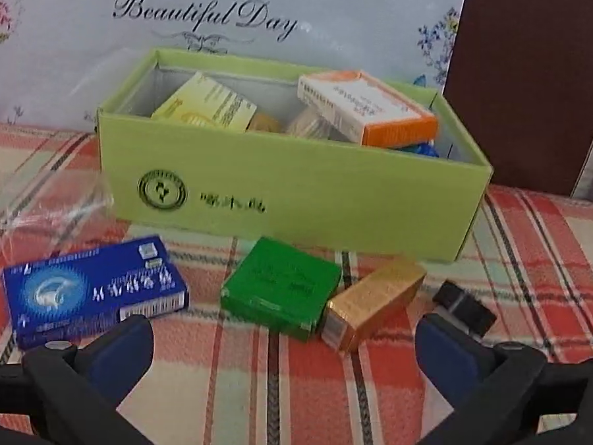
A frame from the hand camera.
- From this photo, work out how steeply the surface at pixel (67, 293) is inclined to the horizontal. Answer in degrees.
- 2 deg.
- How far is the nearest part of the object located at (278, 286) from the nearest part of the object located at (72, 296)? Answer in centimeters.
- 2.2 cm.
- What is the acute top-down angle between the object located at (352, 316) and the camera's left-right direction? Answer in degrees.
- 44 deg.
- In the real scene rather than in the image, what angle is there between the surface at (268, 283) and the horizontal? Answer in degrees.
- 1 deg.
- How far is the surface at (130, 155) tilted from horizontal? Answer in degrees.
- 90 deg.
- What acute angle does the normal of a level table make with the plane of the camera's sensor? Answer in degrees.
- 36 deg.
